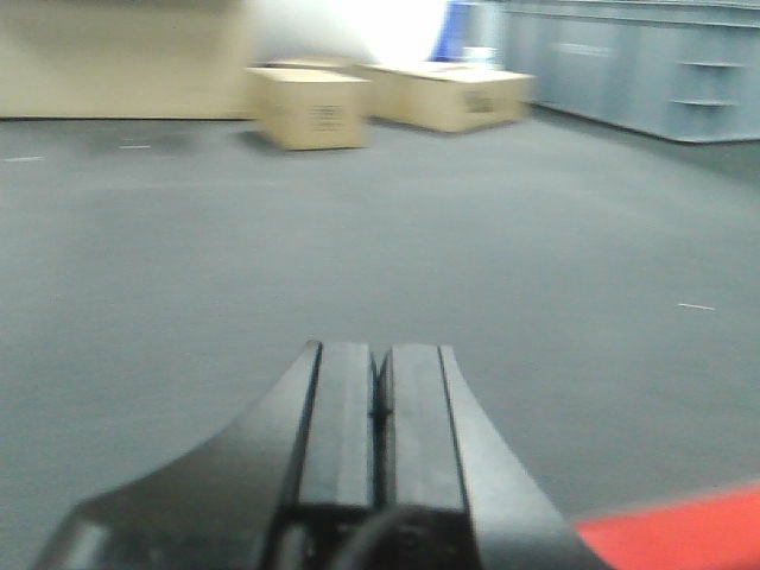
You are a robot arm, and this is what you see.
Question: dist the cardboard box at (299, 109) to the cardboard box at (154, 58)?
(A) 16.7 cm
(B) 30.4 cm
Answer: (B)

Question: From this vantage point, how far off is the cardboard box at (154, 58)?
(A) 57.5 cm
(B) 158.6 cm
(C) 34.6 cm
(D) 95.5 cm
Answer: (D)

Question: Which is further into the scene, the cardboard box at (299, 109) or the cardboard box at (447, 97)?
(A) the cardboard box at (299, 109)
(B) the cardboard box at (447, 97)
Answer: (B)

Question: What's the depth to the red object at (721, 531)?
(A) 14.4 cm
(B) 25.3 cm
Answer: (B)

